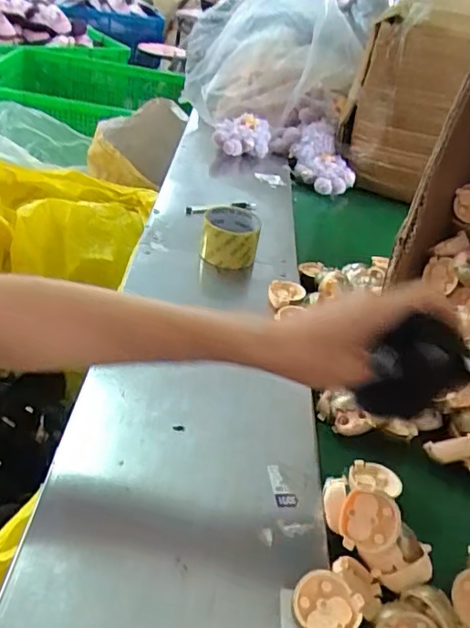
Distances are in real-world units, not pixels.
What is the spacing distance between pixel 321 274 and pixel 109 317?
1.586 feet

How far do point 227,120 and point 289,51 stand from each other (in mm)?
336

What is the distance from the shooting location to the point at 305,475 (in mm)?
511

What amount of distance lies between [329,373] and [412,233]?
0.297 metres

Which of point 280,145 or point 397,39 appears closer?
point 397,39

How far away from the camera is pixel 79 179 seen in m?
1.185

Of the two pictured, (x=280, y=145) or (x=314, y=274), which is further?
(x=280, y=145)

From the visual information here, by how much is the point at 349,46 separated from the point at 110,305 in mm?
1061

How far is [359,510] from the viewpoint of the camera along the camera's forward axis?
0.450 meters

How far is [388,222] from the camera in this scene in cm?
116.6

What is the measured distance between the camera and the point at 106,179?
3.952 ft

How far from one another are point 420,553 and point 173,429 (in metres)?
0.238

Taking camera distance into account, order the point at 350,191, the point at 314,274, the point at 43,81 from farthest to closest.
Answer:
the point at 43,81
the point at 350,191
the point at 314,274

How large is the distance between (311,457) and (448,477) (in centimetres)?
15.4

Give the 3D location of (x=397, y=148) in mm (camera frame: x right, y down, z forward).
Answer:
(331, -337, 1119)

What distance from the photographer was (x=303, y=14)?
109.5 cm

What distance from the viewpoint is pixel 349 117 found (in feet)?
3.970

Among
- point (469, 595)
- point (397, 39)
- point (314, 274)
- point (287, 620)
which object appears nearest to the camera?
point (287, 620)

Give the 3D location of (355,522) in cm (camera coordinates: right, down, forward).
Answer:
(9.8, 17.0, 45.0)

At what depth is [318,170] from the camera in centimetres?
110.5

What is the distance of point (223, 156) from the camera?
3.683 ft

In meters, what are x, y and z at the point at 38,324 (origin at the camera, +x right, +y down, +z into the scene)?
(-0.145, 0.007, 0.407)

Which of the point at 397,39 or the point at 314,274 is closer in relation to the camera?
the point at 314,274
